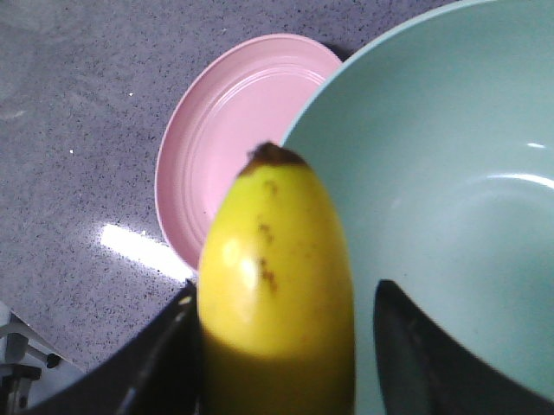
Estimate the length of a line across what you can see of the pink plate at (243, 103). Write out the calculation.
Actual span ~ 19.3 cm
Edge pixels: (160, 223), (293, 35)
Span in pixels = sqrt((293 - 160)**2 + (223 - 35)**2) = 230 px
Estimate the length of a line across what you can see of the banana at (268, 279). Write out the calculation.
Actual span ~ 3.5 cm
Edge pixels: (198, 281), (350, 277)
Span in pixels = sqrt((350 - 198)**2 + (281 - 277)**2) = 152 px
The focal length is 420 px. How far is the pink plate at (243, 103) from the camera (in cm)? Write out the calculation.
Depth = focal length * actual span / span in pixels = 420 * 19.3 / 230 = 35.2 cm
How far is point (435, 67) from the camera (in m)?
0.208
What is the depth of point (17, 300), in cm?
52.1
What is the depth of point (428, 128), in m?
0.237
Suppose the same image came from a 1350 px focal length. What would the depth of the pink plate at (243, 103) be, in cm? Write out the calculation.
Depth = focal length * actual span / span in pixels = 1350 * 19.3 / 230 = 113.3 cm
